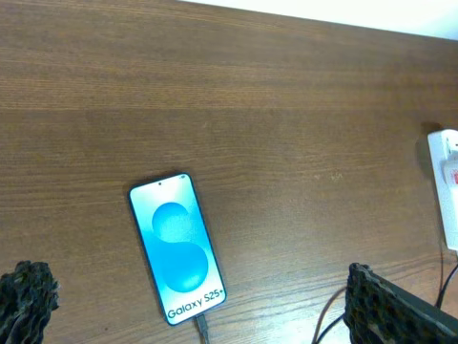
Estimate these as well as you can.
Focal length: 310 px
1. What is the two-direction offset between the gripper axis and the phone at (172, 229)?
left: 38 millimetres, then down: 139 millimetres
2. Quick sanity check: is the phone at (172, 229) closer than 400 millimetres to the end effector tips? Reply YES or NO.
YES
